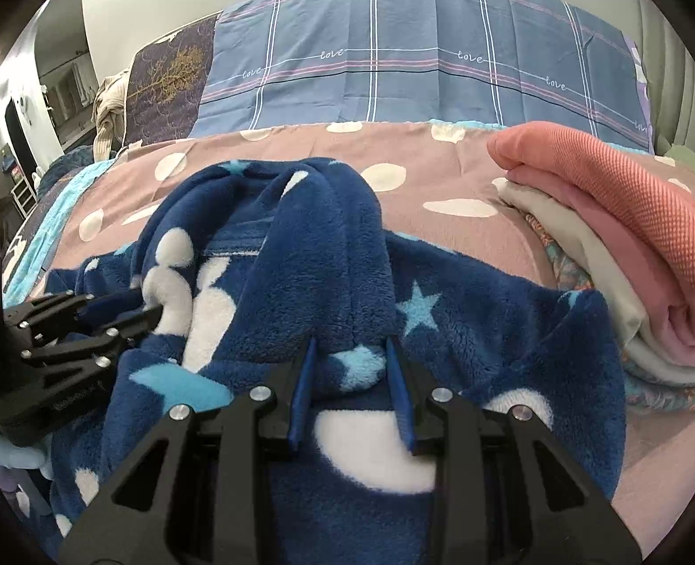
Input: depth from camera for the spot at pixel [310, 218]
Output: Estimated at 12.3 cm.
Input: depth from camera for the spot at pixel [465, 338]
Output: Estimated at 9.9 cm.
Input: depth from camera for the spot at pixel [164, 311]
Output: Estimated at 12.6 cm.
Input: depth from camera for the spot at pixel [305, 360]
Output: Estimated at 9.2 cm.
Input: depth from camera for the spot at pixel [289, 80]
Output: Estimated at 56.6 cm.
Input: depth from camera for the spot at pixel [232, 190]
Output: Estimated at 17.6 cm.
